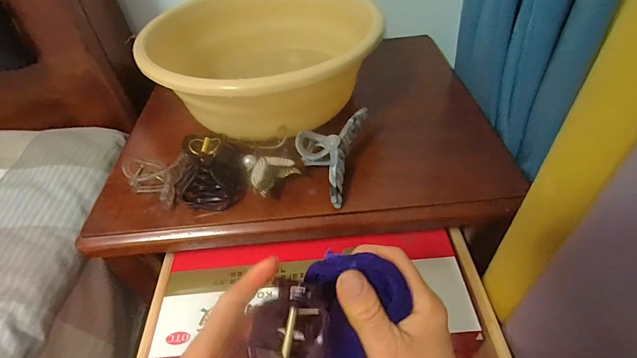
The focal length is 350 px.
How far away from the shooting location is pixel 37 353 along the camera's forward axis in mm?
349

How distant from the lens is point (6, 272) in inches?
14.79

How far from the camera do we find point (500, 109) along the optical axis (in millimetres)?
423

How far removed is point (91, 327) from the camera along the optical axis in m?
0.410

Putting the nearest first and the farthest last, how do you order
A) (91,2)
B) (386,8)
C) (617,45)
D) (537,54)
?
(617,45) < (537,54) < (91,2) < (386,8)

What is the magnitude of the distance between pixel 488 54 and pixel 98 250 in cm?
50.0

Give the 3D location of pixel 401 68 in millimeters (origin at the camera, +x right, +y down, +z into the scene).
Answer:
(136, -180, 568)

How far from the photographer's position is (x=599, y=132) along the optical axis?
207 millimetres

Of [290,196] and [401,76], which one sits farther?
[401,76]

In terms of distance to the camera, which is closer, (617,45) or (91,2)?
(617,45)

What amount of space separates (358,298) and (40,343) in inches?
13.89

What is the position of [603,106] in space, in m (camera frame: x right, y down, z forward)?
(0.167, -0.043, 0.204)

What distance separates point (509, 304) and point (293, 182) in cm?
25.9

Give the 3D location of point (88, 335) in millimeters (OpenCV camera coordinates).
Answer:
(-269, 184, 405)

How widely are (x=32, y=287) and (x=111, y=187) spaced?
0.128m

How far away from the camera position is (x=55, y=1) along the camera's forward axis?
18.51 inches

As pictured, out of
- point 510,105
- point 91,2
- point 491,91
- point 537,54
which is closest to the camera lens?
point 537,54

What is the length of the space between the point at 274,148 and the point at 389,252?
0.213m

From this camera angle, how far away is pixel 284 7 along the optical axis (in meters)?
0.517

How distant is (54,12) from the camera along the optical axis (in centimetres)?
47.7

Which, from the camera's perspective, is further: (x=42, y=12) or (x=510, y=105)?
(x=42, y=12)

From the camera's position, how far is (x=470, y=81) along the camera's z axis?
1.666 ft

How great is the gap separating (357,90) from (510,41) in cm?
20.8
